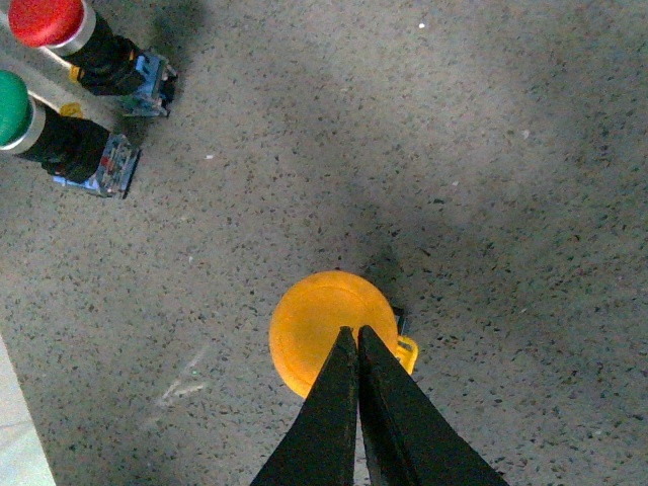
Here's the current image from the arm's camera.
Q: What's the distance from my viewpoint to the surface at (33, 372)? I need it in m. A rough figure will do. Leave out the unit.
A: 0.22
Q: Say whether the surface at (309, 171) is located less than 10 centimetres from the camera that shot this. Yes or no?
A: no
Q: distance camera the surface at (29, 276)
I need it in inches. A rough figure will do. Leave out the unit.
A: 9
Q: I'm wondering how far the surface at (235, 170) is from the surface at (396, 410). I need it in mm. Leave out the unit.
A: 165
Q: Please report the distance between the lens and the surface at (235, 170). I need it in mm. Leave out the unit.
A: 209
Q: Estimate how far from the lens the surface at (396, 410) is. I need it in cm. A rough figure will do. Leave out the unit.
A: 7
